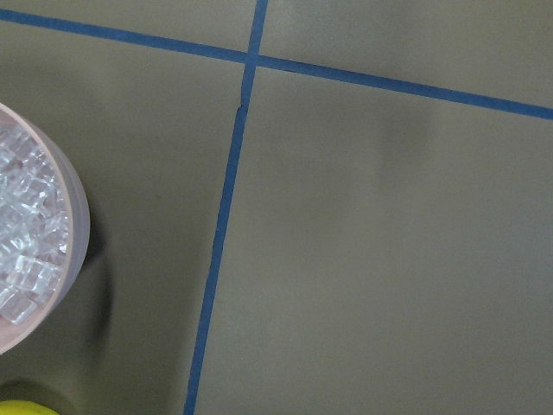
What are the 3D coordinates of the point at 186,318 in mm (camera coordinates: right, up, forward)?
(-86, -106, 376)

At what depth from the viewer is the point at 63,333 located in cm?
37.6

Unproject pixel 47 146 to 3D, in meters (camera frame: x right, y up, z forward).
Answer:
(-0.159, 0.041, 0.275)

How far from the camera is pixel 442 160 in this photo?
1.204 ft

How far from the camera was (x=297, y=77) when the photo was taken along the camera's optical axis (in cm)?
36.4

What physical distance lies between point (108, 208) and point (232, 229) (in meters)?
0.116

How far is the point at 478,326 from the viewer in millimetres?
374

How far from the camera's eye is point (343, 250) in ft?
1.220

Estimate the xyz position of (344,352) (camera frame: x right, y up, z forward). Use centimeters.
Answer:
(6.3, -13.8, 37.6)

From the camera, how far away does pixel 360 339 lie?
37.6 cm

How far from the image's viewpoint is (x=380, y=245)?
1.218ft

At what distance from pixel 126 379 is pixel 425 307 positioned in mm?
290

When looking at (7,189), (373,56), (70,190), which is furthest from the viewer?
(373,56)

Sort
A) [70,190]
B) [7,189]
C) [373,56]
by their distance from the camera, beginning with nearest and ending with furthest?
1. [70,190]
2. [7,189]
3. [373,56]

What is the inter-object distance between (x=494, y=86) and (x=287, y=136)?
7.64 inches

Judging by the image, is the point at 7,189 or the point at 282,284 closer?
the point at 7,189

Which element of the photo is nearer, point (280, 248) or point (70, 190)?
point (70, 190)

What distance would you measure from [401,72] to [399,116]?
0.040 metres

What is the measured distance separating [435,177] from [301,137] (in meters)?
0.129

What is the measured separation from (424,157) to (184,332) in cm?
27.6

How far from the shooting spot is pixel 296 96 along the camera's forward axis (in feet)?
1.197

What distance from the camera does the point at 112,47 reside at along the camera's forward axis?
363mm
